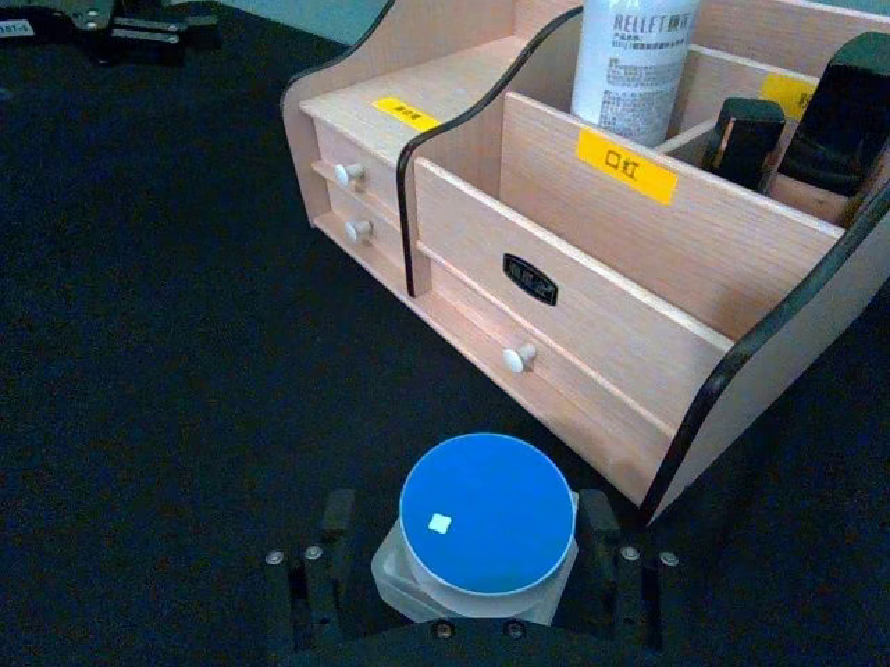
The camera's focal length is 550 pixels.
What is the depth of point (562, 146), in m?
0.250
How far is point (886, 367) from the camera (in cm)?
26.7
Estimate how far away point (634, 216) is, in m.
0.236
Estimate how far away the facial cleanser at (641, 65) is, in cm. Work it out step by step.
True size ≈ 4.3 cm
Endpoints: (578, 49), (680, 75)
Apparent size = sqrt((680 - 578)^2 + (75 - 49)^2) = 105 px
Distance from the camera = focal length * true size / apparent size = 550 * 4.3 / 105 = 22.5 cm
